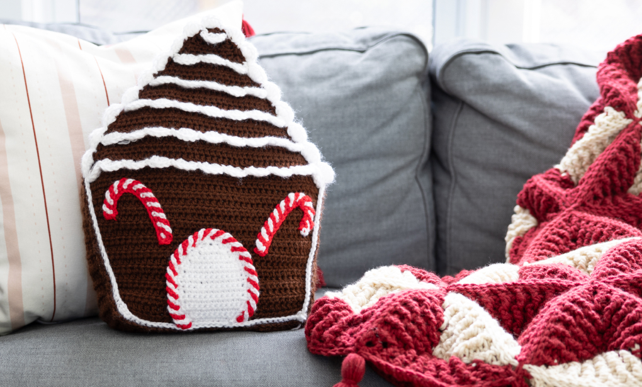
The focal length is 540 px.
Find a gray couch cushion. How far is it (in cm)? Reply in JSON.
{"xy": [362, 141], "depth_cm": 99.4}
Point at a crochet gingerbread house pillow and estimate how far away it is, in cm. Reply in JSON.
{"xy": [202, 196], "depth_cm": 66.6}
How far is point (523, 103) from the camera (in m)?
0.998
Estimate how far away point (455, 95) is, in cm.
102.9
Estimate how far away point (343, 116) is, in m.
0.984
